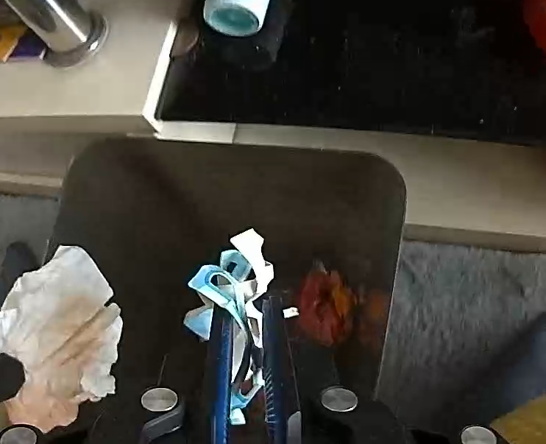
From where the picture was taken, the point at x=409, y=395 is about 39.2 centimeters away.
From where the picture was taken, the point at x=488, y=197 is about 36.6 centimeters away.
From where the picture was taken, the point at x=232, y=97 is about 26.6 centimeters away.
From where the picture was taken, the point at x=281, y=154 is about 22.9 centimeters away.
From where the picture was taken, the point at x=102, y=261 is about 23.5 centimeters away.
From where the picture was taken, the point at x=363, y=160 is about 22.0 centimeters away.
